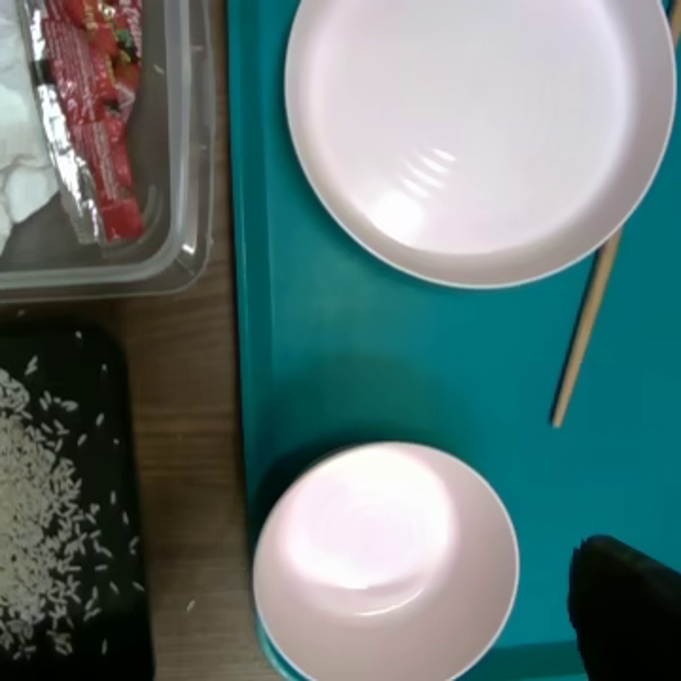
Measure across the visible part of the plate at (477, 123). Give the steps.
Physical span ≈ 17.9 cm
Edge pixels: (294, 144), (666, 144)
Apparent span = 666 - 294 = 372 px
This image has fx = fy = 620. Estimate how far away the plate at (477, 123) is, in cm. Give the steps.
Distance = focal length × physical span / apparent span = 620 × 17.9 / 372 = 29.8 cm
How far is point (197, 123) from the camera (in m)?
0.293
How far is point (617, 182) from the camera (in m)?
0.300
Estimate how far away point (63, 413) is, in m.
0.304
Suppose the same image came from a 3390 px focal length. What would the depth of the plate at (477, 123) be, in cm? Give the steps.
Distance = focal length × physical span / apparent span = 3390 × 17.9 / 372 = 163.1 cm
